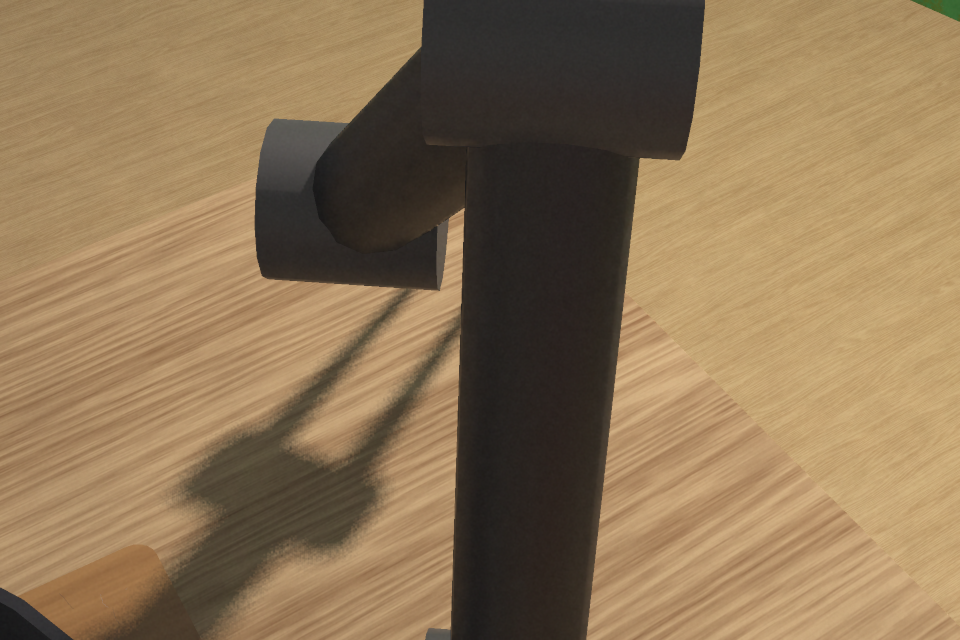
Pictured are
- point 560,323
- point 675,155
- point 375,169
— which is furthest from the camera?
point 375,169

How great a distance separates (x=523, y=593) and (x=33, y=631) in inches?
13.66

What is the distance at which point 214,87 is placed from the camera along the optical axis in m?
2.491

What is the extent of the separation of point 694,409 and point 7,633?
0.442 m

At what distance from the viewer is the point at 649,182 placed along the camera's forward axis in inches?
92.19

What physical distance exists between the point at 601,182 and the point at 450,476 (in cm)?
45.5

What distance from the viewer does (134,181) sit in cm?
232.1

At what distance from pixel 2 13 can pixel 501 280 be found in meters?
2.409

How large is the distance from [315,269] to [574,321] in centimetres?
19.7

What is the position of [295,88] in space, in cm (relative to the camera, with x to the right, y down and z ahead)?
(-32.9, -41.3, 249.3)

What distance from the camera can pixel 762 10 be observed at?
8.780 feet

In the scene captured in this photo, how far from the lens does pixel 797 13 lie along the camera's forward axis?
2.672 meters

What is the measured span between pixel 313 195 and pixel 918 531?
146.8cm

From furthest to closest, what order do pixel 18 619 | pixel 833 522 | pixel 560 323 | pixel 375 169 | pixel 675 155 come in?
pixel 833 522 → pixel 18 619 → pixel 375 169 → pixel 560 323 → pixel 675 155

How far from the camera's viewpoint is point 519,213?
0.450m

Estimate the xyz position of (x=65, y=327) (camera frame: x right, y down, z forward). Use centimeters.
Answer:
(-28.2, 0.5, 95.1)

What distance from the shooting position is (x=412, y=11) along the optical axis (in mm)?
2654

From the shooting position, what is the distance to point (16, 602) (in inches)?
30.07

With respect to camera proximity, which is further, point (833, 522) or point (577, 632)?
point (833, 522)

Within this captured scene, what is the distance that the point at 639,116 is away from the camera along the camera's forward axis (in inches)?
16.45

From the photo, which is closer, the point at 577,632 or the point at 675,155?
the point at 675,155

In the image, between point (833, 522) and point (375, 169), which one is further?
point (833, 522)

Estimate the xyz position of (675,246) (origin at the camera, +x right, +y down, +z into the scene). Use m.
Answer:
(0.314, -0.118, 2.240)
